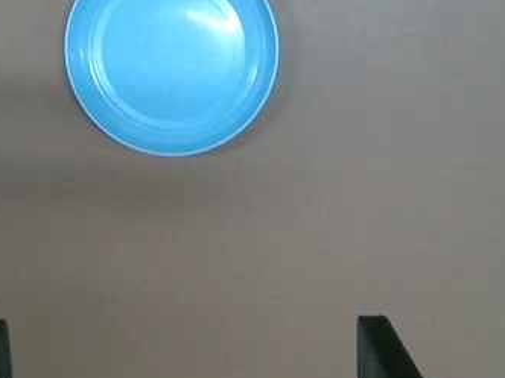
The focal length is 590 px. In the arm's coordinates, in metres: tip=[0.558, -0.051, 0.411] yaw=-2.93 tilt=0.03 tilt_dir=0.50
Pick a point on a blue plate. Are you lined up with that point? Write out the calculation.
Blue plate: pixel (171, 34)
Going straight down, the gripper lands at: (219, 122)
Error right in the picture ≈ -0.045 m
Error up in the picture ≈ 0.084 m
Picture right, in the arm's axes = (cos(yaw), sin(yaw)) = (cos(-2.93), sin(-2.93)) = (-0.978, -0.210)
Picture up, in the arm's axes = (-sin(yaw), cos(yaw)) = (0.210, -0.978)
Move = error right × picture right + error up × picture up = -0.045 × (-0.978, -0.210) + 0.084 × (0.210, -0.978) = (0.062, -0.073) m
New position = tip + move = (0.558, -0.051) + (0.062, -0.073) = (0.620, -0.124) m
Length of the move = √(0.062² + (-0.073)²) = 0.096 m
Lined up (within 0.02 m)? 0.096 ≥ 0.02, so no
